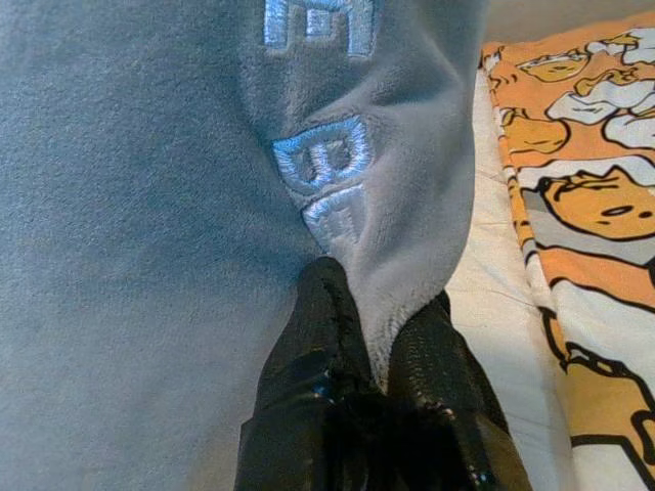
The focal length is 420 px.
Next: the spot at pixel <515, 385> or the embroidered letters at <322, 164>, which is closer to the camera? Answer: The embroidered letters at <322, 164>
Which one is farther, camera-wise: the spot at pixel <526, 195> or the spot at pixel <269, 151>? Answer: The spot at pixel <526, 195>
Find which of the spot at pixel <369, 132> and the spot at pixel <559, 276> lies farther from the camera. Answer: The spot at pixel <559, 276>
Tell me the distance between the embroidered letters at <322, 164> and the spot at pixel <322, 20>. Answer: Approximately 2.9 centimetres
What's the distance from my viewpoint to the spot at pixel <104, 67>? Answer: Approximately 7.8 centimetres
